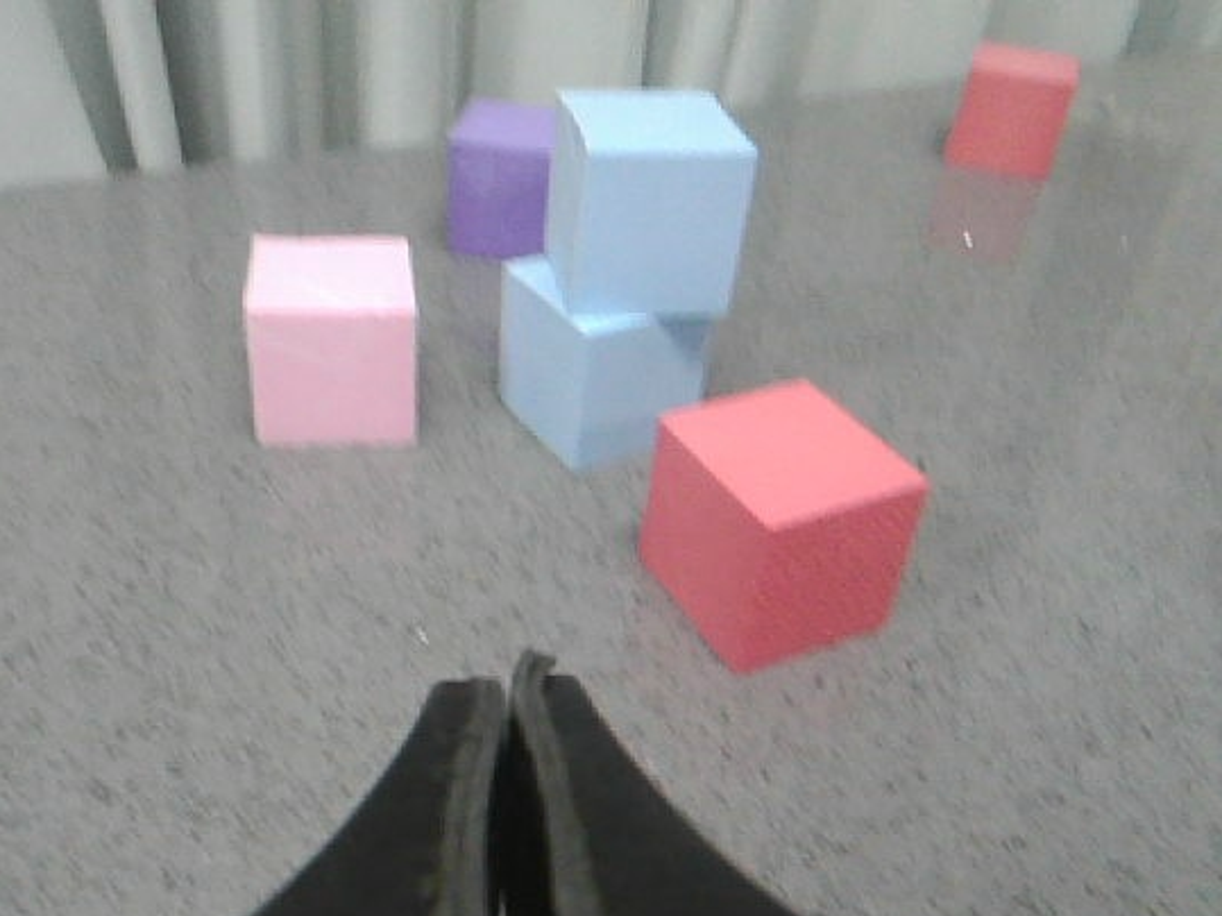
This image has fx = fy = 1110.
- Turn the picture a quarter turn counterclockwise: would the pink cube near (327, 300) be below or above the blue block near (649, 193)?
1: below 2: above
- 1
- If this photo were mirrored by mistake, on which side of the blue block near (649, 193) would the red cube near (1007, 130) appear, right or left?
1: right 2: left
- 2
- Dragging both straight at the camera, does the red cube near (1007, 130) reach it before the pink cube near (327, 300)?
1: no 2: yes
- 1
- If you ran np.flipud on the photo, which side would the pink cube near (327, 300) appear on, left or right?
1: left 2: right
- 1
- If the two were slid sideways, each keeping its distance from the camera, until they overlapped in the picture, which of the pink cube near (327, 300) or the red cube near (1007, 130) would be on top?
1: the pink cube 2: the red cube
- 1
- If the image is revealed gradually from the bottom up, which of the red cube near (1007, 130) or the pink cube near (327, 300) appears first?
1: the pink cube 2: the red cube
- 1
